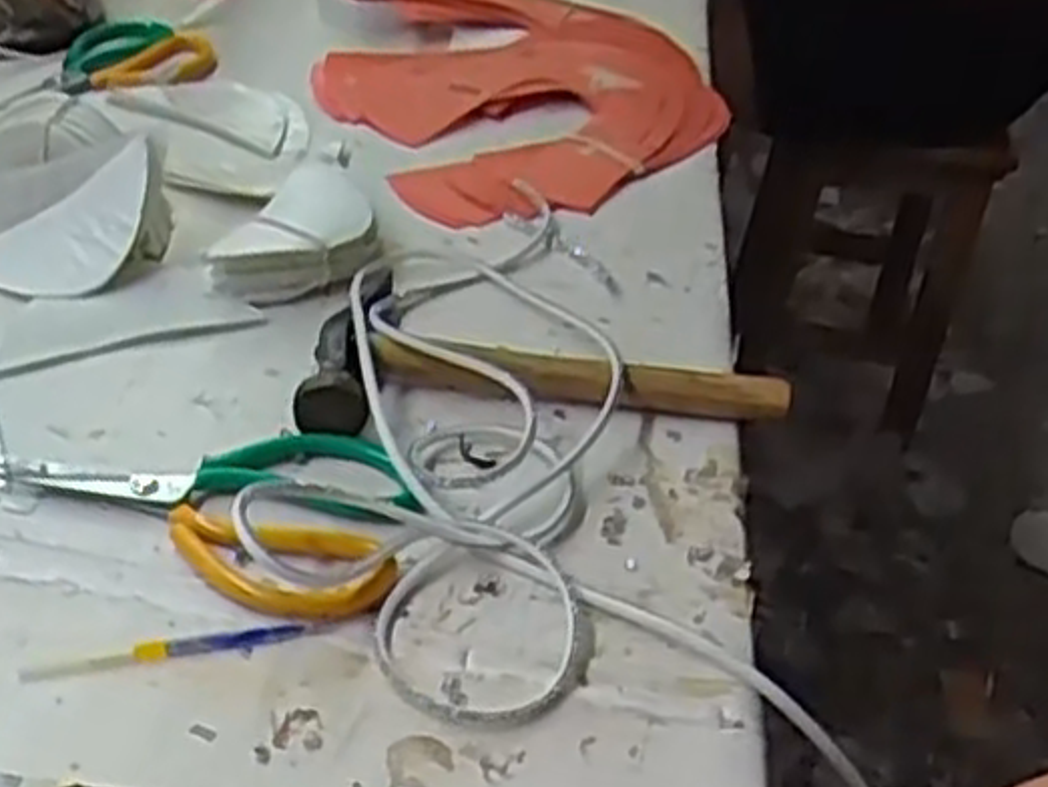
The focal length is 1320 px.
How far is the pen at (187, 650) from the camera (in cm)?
52.7
